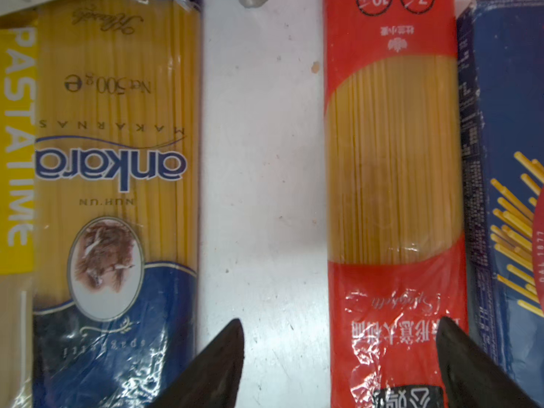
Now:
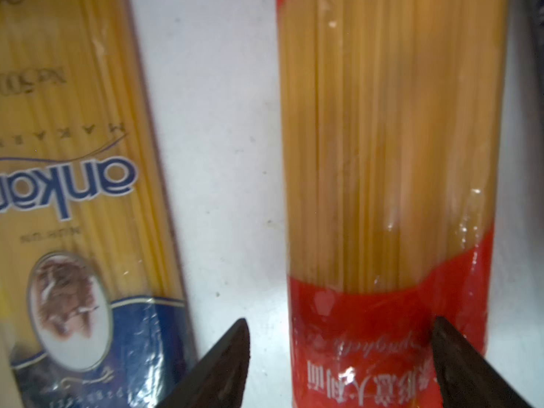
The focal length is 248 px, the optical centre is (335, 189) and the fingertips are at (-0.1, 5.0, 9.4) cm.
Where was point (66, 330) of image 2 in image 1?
[99, 283]
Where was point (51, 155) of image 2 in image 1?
[124, 142]
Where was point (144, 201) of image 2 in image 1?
[187, 188]
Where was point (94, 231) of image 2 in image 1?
[144, 205]
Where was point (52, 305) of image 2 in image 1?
[92, 260]
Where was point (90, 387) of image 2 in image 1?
[107, 336]
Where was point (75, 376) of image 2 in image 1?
[95, 325]
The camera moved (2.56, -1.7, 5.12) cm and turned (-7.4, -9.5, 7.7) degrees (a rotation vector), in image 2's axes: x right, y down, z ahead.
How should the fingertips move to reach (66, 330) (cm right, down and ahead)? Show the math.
Same point in image 1: (99, 283)
Lens distortion: small
Without the rotation = (99, 283) rotated by (7.4, 9.5, -7.7) degrees = (184, 262)
Shift in x = 184 - 66 = 118 px
Pixels from centre = 184 - 335 = -151 px
Depth = (focal length · move right - pixels from centre · move ahead) / shift = (248 · 2.56 - (-151) · 5.12) / 118 = (634.88 - (-773.12)) / 118 = 1408 / 118 = 11.9 cm
Right of the camera ≈ -12.9 cm
Down from the camera ≈ 6.3 cm
From the fingertips = (right, down, depth) - fingertips = (-12.9, 6.3, 11.9) - (-0.1, 5.0, 9.4) = (-12.8, 1.3, 2.5) cm
Is that point where the fingertips would close? no
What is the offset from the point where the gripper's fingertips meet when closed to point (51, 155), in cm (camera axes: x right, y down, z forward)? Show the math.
Same point in image 1: (124, 142)
Lens distortion: small
Without the rotation = (124, 142) rotated by (7.4, 9.5, -7.7) degrees = (177, 139)
Shift in x = 177 - 51 = 126 px
Pixels from centre = 177 - 335 = -158 px
Depth = (focal length · move right - pixels from centre · move ahead) / shift = (248 · 2.56 - (-158) · 5.12) / 126 = (634.88 - (-808.96)) / 126 = 1443.84 / 126 = 11.5 cm
Right of the camera = (x - centre x) · depth / focal length = (51 - 335) · 11.5 / 248 = -13.2 cm
Down from the camera = (y - centre y) · depth / focal length = (155 - 189) · 11.5 / 248 = -1.6 cm
From the fingertips = (right, down, depth) - fingertips = (-13.2, -1.6, 11.5) - (-0.1, 5.0, 9.4) = (-13.1, -6.6, 2.1) cm
Is that point where the fingertips would close? no
